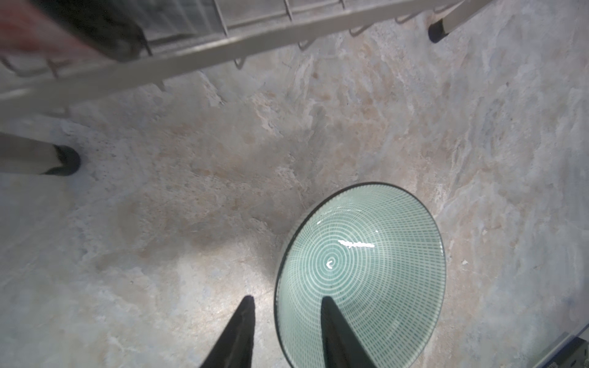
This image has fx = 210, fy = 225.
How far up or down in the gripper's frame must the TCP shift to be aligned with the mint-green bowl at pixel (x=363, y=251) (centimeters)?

down: 2.5

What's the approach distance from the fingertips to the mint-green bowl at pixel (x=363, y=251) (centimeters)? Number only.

6.1

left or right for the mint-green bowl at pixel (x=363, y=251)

right

